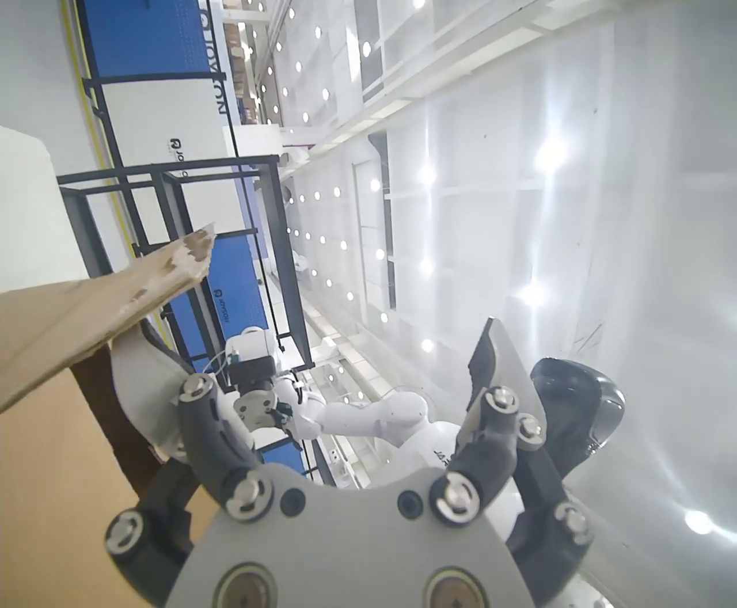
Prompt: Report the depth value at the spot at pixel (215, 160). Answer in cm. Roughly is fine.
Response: 79 cm

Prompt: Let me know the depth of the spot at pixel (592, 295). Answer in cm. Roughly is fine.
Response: 334 cm

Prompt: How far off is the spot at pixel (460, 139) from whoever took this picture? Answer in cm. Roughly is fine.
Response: 449 cm

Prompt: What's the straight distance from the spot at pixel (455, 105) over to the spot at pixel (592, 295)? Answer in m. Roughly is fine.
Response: 3.62 m

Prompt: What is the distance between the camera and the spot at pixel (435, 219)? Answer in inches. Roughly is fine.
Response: 198 in

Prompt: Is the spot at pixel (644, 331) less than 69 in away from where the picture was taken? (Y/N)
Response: N

